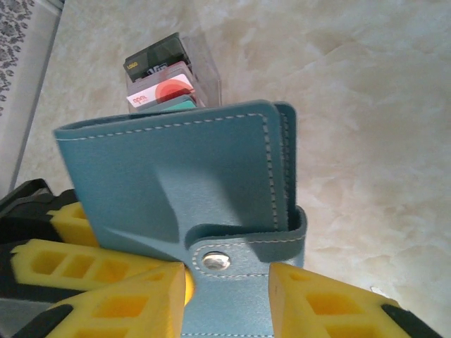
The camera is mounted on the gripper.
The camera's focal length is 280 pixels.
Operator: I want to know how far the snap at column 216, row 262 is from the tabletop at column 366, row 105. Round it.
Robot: ~23 centimeters
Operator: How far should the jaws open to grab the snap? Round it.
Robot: ~1 centimeter
